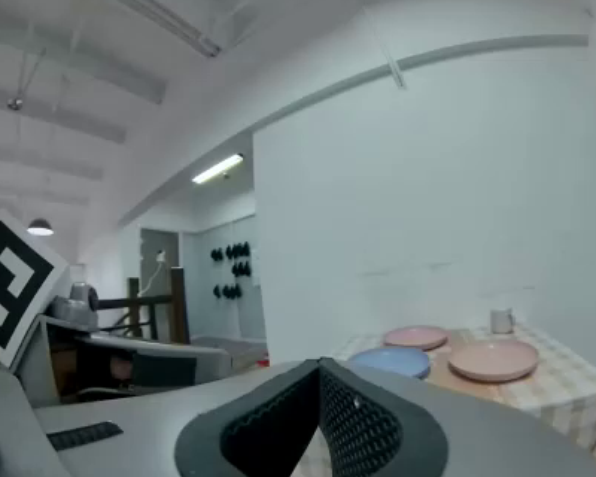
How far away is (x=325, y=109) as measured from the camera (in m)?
1.268

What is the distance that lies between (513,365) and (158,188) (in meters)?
3.022

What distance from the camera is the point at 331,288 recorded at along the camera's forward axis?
1.128 m

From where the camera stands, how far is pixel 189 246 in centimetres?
479.2

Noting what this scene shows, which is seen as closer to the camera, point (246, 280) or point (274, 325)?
point (274, 325)

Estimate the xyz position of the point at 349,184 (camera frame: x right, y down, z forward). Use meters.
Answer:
(0.264, -0.284, 1.133)

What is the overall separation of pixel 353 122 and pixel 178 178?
1.863 meters

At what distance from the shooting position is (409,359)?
1.893ft

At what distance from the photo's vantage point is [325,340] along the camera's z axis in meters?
1.109

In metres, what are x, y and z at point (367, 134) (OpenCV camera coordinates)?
(0.359, -0.553, 1.106)

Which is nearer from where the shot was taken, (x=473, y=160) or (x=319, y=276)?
(x=473, y=160)

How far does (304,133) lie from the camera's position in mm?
1331

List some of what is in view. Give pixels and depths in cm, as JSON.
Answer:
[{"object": "plates", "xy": [495, 359], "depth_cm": 43.6}]

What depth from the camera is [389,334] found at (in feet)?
2.784

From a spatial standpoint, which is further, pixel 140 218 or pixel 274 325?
pixel 140 218

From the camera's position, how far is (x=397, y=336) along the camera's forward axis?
2.744ft

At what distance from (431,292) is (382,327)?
0.913ft

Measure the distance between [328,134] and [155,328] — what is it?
216.9 centimetres
